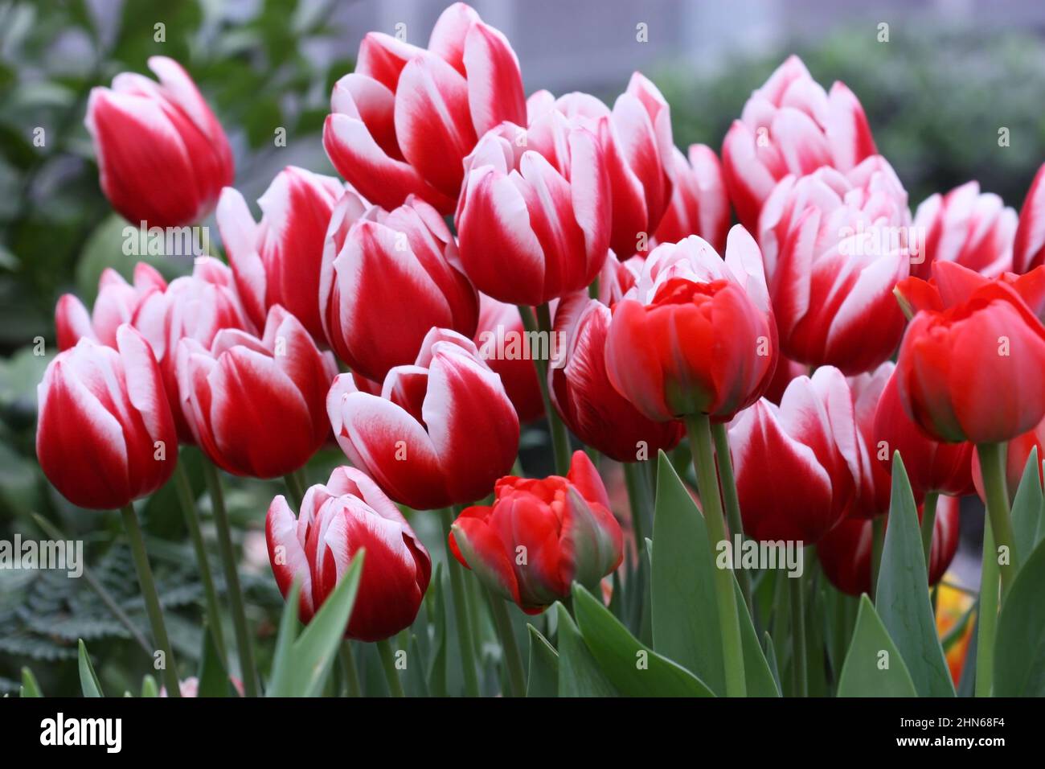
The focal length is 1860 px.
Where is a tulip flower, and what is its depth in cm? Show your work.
Position in the image: (838, 265)
Edges: (836, 365), (838, 173)
Apparent size = √((838 − 836)² + (365 − 173)²) = 192 px
Real size ≈ 7.5 cm
Distance from the camera = focal length × real size ÷ apparent size = 1860 × 7.5 ÷ 192 = 72.7 cm
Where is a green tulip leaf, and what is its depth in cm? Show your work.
Position in the image: (910, 592)
Edges: (894, 456), (927, 695)
Apparent size = √((927 − 894)² + (695 − 456)²) = 241 px
Real size ≈ 8.7 cm
Distance from the camera = focal length × real size ÷ apparent size = 1860 × 8.7 ÷ 241 = 67.1 cm
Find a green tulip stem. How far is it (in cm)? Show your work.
Position in the image: (715, 536)
Edges: (698, 413), (740, 696)
Apparent size = √((740 − 698)² + (696 − 413)²) = 286 px
Real size ≈ 9.6 cm
Distance from the camera = focal length × real size ÷ apparent size = 1860 × 9.6 ÷ 286 = 62.4 cm
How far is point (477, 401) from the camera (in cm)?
67.3
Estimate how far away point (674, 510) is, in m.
0.647
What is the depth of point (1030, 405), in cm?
59.5
